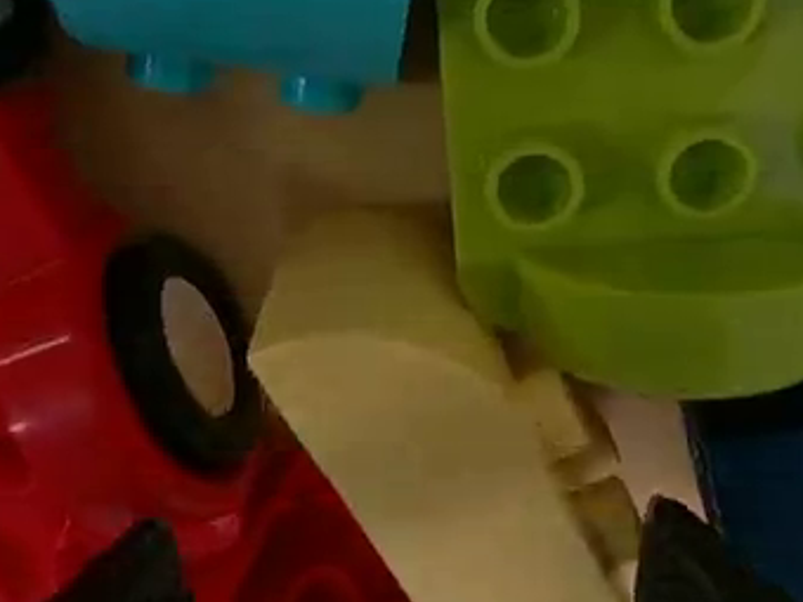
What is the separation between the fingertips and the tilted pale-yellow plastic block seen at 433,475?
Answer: 1.2 centimetres.
